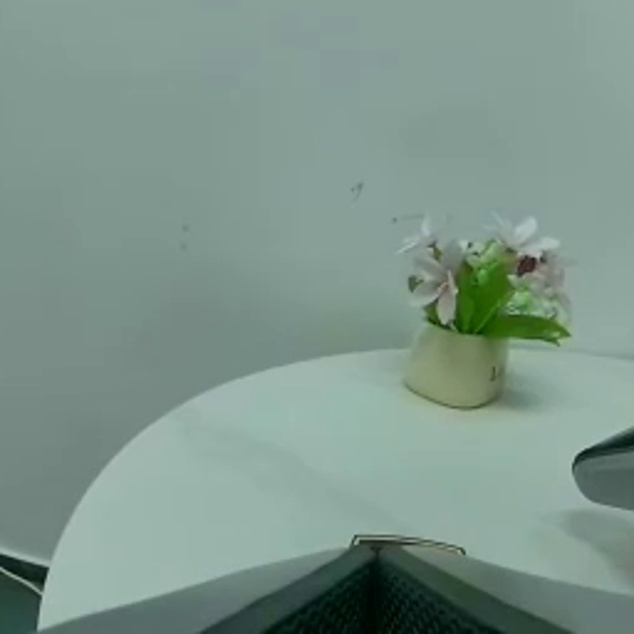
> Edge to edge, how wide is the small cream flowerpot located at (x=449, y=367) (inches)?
The small cream flowerpot located at (x=449, y=367): about 2.8in.
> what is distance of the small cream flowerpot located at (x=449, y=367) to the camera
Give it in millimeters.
367mm, roughly.
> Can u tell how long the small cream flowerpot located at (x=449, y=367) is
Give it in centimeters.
About 10.3cm.
